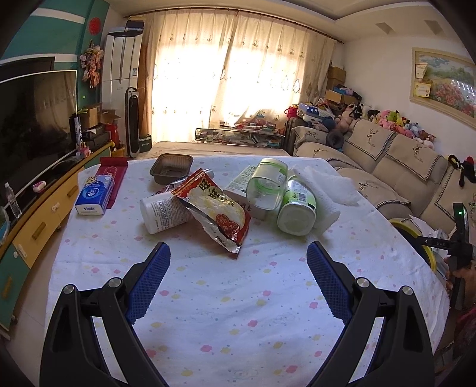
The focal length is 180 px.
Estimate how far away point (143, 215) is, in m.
0.214
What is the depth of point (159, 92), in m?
2.270
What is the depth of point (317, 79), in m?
2.351
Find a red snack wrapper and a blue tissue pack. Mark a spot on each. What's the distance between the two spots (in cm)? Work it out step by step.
Red snack wrapper: at (223, 219), depth ≈ 22.3 cm
Blue tissue pack: at (91, 202), depth ≈ 21.5 cm
Gap in the image plane ≈ 20.7 cm
Depth gap = 22.3 - 21.5 = 0.8 cm
Total distance = √(gap in the image plane² + depth gap²) = √(20.7² + 0.8²) = 20.7 cm
